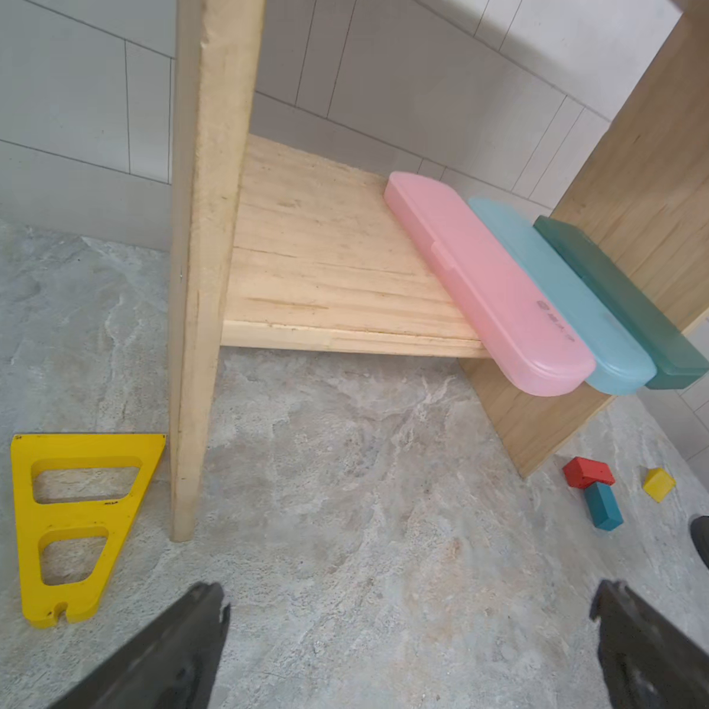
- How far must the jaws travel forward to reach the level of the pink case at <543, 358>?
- 6 inches
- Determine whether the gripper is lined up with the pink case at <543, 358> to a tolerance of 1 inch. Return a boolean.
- false
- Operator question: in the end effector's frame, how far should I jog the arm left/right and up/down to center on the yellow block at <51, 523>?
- left: 9 inches / down: 5 inches
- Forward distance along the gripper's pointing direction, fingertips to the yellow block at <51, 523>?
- 5 inches
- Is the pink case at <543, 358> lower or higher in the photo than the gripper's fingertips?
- higher
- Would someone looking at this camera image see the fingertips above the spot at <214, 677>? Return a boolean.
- true
